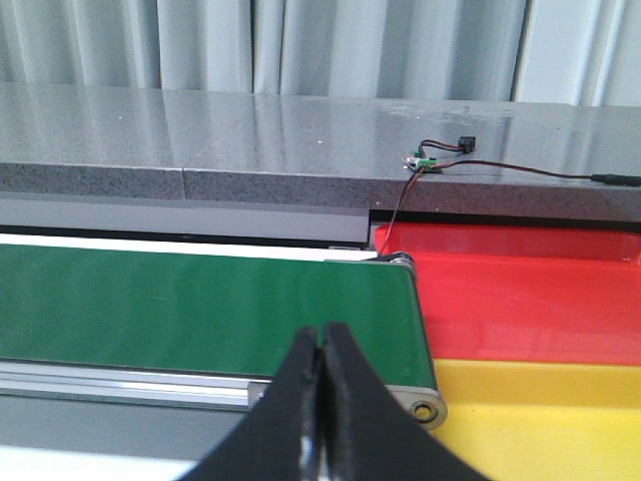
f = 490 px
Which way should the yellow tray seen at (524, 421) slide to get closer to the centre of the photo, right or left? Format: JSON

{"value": "left"}

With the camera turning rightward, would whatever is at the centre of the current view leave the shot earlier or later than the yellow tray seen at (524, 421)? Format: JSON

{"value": "earlier"}

